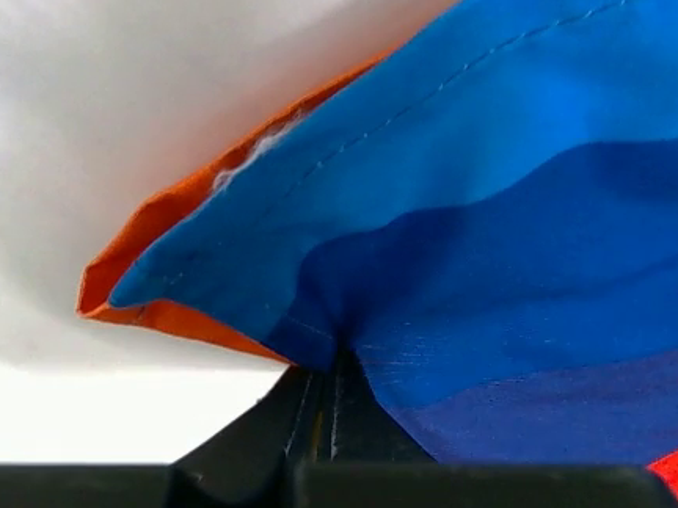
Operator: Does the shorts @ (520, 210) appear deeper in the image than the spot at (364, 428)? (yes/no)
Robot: Yes.
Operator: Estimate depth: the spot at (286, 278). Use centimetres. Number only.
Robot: 12.8
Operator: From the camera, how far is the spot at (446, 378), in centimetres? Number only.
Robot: 15.4
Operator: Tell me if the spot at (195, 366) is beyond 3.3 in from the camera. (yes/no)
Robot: Yes.
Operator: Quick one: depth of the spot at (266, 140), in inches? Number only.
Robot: 3.9
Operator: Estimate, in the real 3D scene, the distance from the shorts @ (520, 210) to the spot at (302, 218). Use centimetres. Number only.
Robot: 4.0
